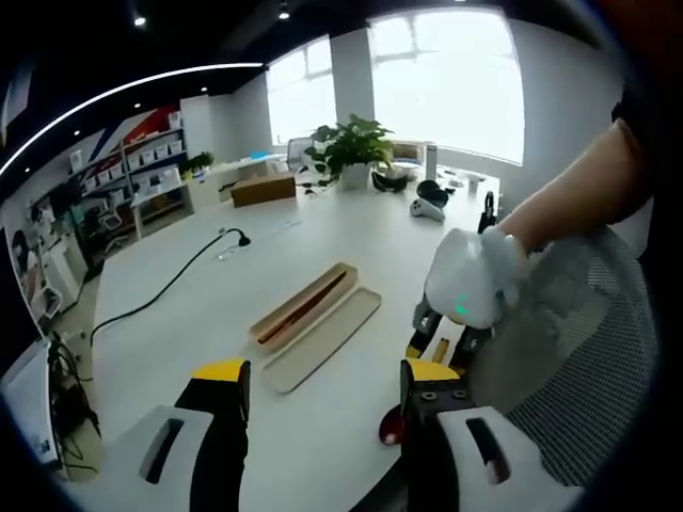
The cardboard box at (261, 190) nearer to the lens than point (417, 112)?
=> yes
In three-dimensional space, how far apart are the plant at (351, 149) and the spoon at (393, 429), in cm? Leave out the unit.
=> 101.8
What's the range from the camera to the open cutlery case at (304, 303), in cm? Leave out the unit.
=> 39.2
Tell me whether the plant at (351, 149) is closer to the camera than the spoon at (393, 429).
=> no
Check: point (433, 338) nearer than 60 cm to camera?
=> yes
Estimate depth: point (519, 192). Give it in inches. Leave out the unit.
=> 63.7
